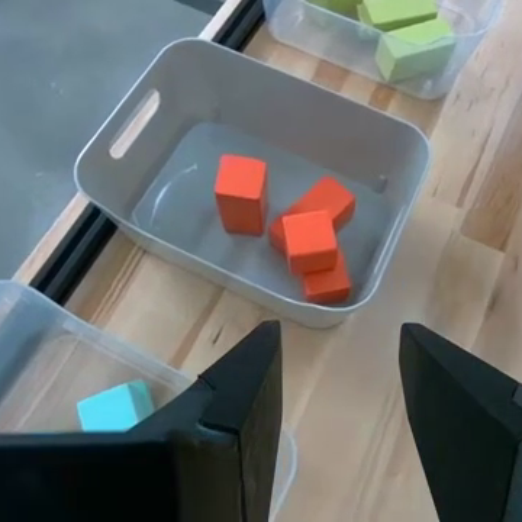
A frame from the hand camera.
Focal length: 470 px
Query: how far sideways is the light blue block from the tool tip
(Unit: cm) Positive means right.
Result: -12.0
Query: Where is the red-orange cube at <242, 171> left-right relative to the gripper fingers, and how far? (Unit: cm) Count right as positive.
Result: -5.6
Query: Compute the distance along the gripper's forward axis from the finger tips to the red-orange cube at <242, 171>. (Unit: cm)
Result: 20.9
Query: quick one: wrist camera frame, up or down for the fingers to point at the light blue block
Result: down
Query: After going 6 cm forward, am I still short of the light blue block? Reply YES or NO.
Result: YES
